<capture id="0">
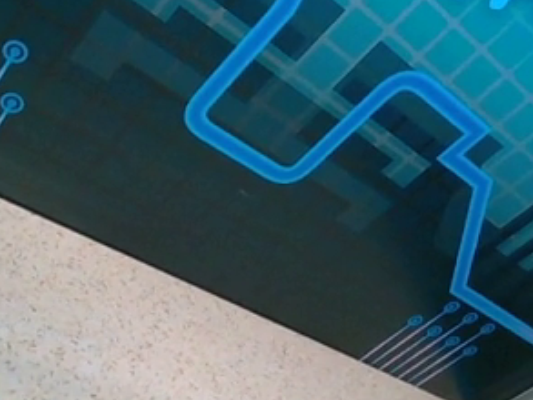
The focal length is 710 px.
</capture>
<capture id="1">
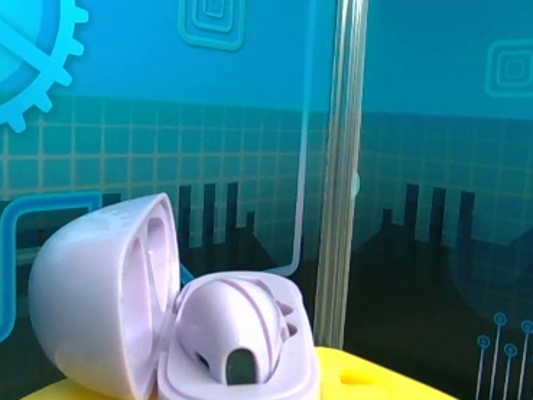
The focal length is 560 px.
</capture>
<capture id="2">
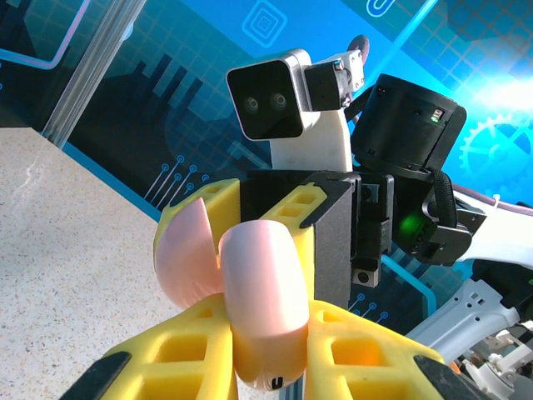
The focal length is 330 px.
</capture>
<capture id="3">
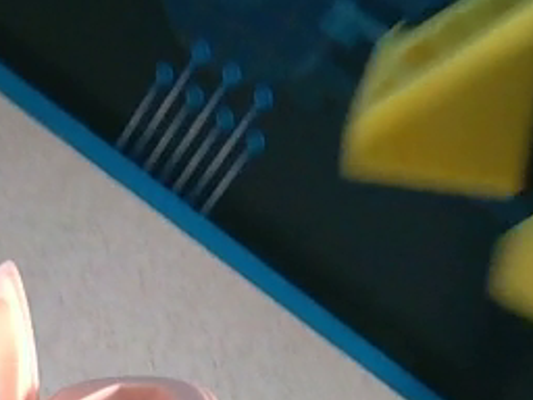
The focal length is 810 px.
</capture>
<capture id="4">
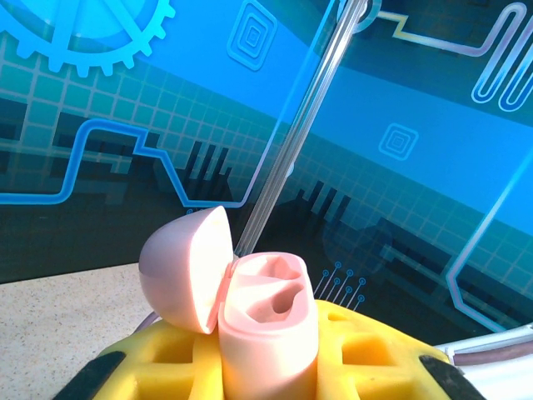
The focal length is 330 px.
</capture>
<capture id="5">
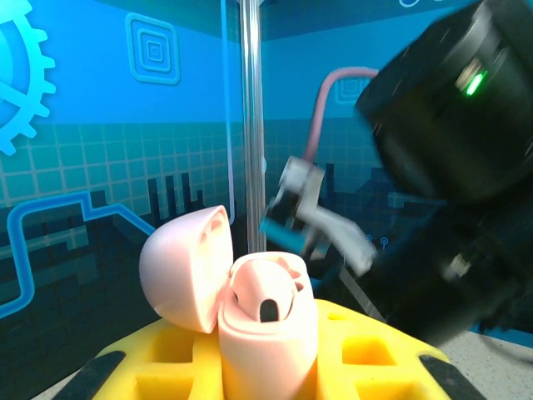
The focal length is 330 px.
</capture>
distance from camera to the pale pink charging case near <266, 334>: 5.7 centimetres.
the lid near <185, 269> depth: 6.1 centimetres.
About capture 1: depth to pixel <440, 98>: 83.5 centimetres.
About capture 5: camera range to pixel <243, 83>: 81.7 centimetres.
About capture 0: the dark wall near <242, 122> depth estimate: 59.1 centimetres.
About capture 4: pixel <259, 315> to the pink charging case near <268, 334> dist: 1.4 centimetres.
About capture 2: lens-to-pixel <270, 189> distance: 18.8 centimetres.
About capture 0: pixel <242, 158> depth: 61.4 centimetres.
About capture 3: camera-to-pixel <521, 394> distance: 80.8 centimetres.
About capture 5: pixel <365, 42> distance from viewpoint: 67.0 centimetres.
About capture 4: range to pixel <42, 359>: 42.7 centimetres.
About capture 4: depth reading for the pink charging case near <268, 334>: 5.8 centimetres.
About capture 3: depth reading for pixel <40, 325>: 54.2 centimetres.
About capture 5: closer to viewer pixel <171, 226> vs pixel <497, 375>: Pixel <171, 226>.
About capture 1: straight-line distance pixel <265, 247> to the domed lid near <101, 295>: 80.2 centimetres.
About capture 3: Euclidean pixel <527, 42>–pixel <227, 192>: 61.1 centimetres.
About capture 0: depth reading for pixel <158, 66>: 54.3 centimetres.
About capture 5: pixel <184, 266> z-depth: 6.2 centimetres.
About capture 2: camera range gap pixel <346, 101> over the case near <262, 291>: 9.1 centimetres.
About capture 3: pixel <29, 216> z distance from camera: 63.6 centimetres.
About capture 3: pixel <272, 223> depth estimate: 81.5 centimetres.
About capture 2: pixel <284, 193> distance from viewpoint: 18.3 centimetres.
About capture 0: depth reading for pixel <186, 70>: 54.9 centimetres.
